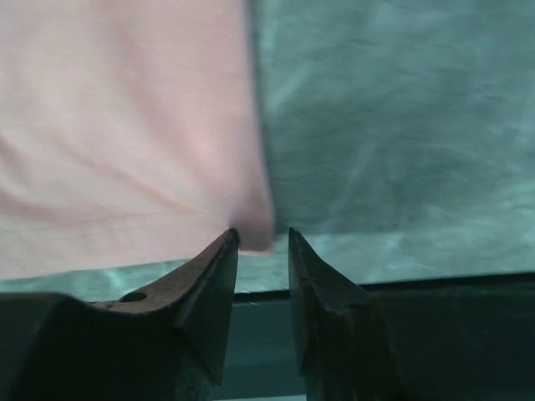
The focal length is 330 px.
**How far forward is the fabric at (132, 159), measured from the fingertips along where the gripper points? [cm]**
1.5 cm

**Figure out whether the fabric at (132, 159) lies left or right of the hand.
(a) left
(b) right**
a

